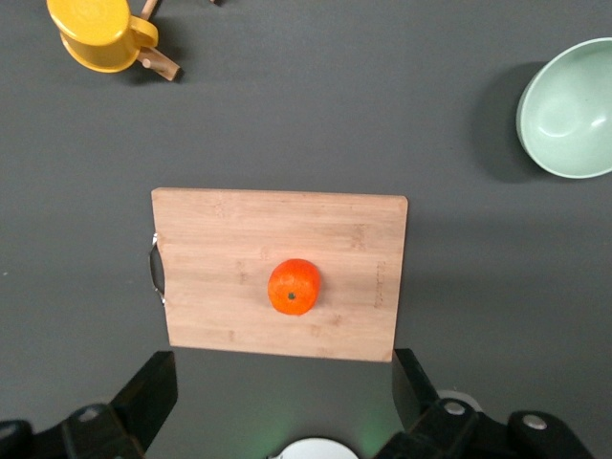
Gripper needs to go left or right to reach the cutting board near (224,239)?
Left

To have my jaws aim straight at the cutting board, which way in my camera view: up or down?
Up

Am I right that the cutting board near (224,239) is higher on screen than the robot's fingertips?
Yep

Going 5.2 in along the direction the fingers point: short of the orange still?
Yep

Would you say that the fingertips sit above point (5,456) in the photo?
Yep

